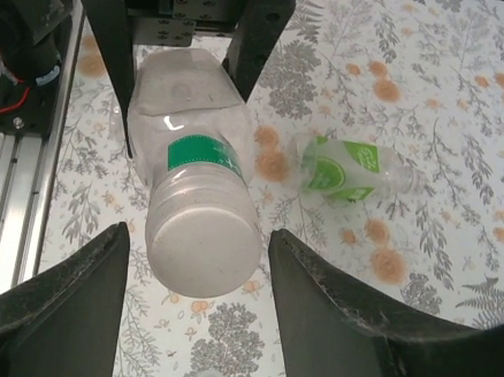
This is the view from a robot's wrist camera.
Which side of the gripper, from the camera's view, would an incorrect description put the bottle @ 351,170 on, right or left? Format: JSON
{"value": "left"}
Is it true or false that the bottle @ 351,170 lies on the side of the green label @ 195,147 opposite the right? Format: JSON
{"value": "false"}
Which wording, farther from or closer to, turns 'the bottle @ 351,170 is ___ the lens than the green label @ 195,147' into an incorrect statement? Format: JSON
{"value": "closer to"}
